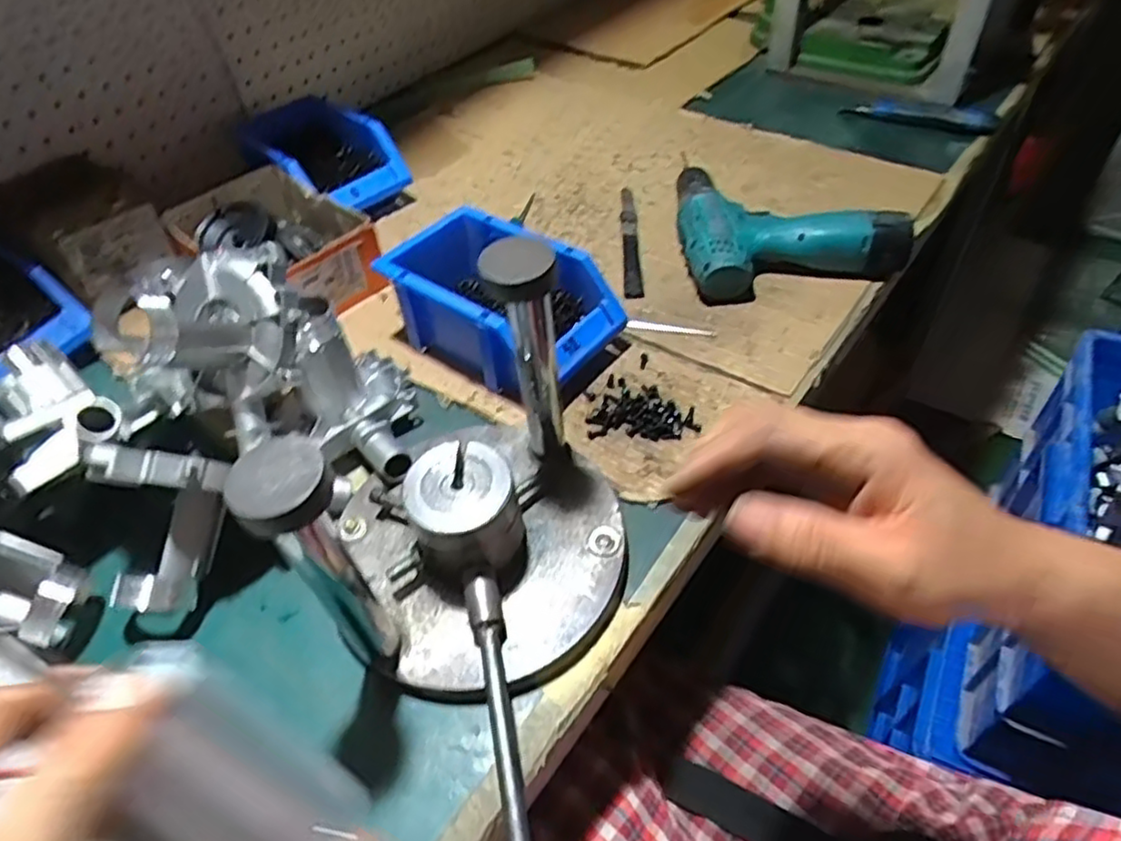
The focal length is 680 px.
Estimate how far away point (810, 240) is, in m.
0.62
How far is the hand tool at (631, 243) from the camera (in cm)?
65.3
